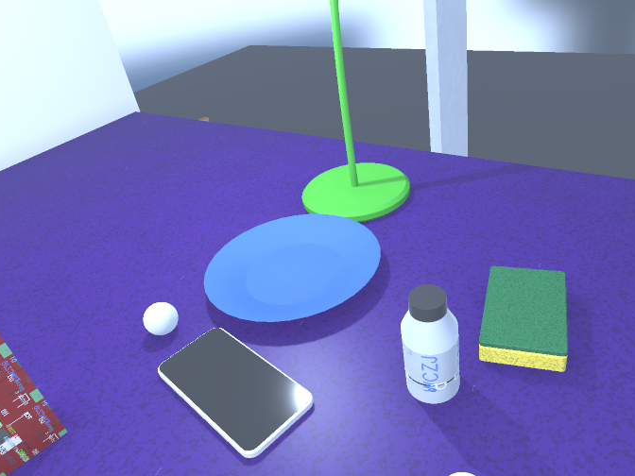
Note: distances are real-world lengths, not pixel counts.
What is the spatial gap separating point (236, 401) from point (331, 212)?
0.31m

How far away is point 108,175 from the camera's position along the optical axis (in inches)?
38.31

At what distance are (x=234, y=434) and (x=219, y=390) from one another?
0.05 m

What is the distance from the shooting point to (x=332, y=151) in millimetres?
900

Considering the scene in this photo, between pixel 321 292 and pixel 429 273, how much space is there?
0.12 m

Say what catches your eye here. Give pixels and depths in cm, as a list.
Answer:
- plate (292, 267): 62.2 cm
- ball (161, 318): 54.6 cm
- bottle (430, 346): 39.2 cm
- phone (235, 390): 47.1 cm

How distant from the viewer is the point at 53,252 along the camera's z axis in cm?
76.1

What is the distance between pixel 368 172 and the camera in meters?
0.77

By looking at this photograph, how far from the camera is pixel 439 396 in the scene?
424 millimetres

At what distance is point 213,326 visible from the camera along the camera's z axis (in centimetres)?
56.4

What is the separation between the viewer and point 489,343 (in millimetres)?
441

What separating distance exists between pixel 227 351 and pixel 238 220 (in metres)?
0.27

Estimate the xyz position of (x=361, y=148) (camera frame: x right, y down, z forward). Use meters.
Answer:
(0.077, -0.155, 0.890)

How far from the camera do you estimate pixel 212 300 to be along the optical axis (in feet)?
1.86

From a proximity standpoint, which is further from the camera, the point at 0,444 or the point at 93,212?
the point at 93,212

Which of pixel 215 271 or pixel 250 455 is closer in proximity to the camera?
pixel 250 455

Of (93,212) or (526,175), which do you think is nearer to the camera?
(526,175)

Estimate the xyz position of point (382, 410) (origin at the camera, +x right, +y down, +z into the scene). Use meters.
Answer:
(0.055, 0.146, 0.434)
